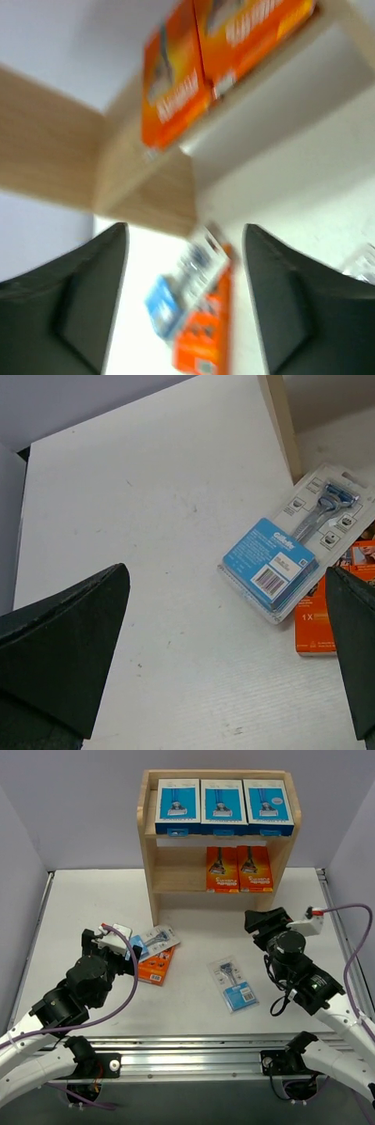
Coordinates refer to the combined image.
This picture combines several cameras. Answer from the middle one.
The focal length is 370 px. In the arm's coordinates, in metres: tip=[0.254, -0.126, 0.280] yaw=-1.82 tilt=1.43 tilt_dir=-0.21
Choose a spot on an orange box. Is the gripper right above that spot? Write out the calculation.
Orange box: pixel (315, 630)
Where the gripper would land: (305, 678)
Gap right in the picture ≈ 0.015 m
Gap up in the picture ≈ 0.041 m
Picture right, in the arm's axes = (cos(yaw), sin(yaw)) = (cos(-1.82), sin(-1.82)) = (-0.247, -0.969)
Picture up, in the arm's axes = (-sin(yaw), cos(yaw)) = (0.969, -0.247)
Move = gap right * picture right + gap up * picture up = 0.015 * (-0.247, -0.969) + 0.041 * (0.969, -0.247) = (0.036, -0.025) m
New position = tip + move = (0.254, -0.126) + (0.036, -0.025) = (0.290, -0.151) m
Length of the move = sqrt(0.036^2 + (-0.025)^2) = 0.044 m
Lined up (within 0.02 m)? 0.044 >= 0.02, so no
